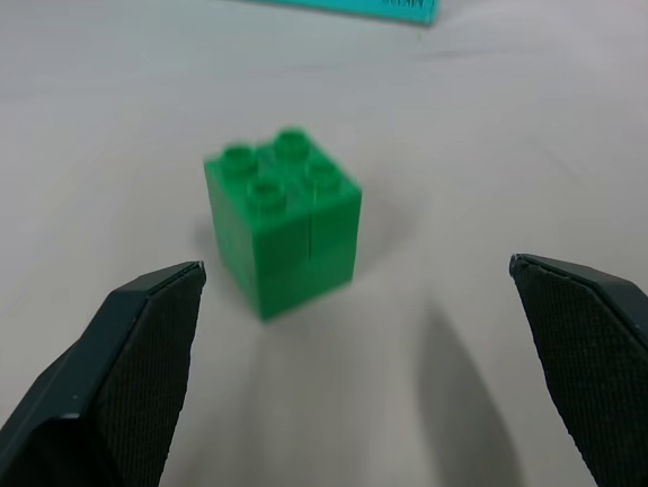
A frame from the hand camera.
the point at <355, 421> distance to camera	4.4 inches
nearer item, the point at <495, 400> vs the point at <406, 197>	the point at <495, 400>
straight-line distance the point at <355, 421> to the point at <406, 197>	3.5 inches
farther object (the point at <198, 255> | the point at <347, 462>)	the point at <198, 255>
